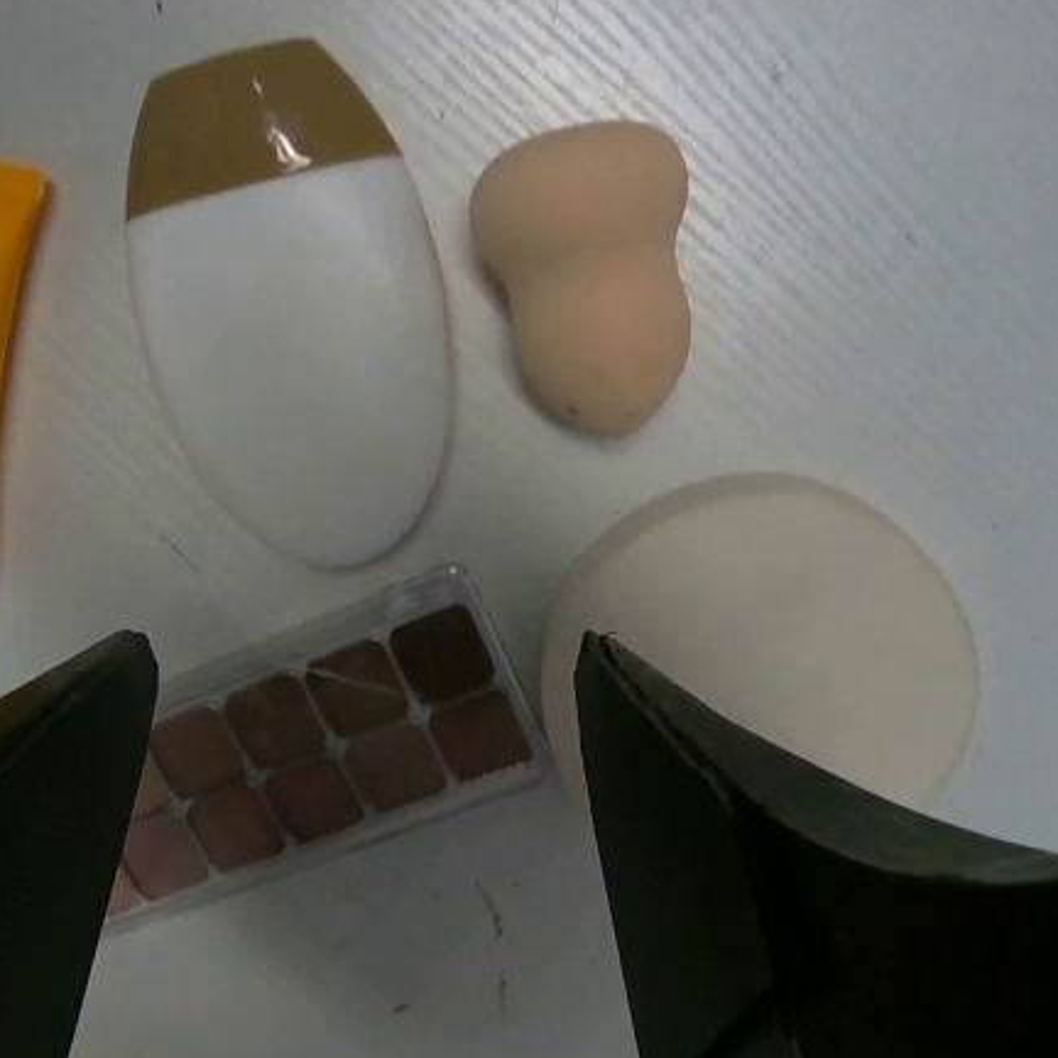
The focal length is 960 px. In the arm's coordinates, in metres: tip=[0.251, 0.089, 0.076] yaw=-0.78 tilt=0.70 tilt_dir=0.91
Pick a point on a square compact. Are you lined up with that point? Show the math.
Square compact: pixel (380, 718)
Going straight down, the gripper lands at: (406, 566)
Offset right in the image ~ -0.006 m
Offset up in the image ~ -0.035 m
Image right, in the arm's axes = (cos(yaw), sin(yaw)) = (cos(-0.78), sin(-0.78)) = (0.711, -0.703)
Image up, in the arm's axes = (-sin(yaw), cos(yaw)) = (0.703, 0.711)
Move = offset right * image right + offset up * image up = -0.006 * (0.711, -0.703) + (-0.035) * (0.703, 0.711) = (-0.029, -0.021) m
Goal = tip + move = (0.251, 0.089) + (-0.029, -0.021) = (0.222, 0.068) m
Distance to move = sqrt((-0.029)**2 + (-0.021)**2) = 0.036 m
Lined up (within 0.02 m)? 0.036 >= 0.02, so no
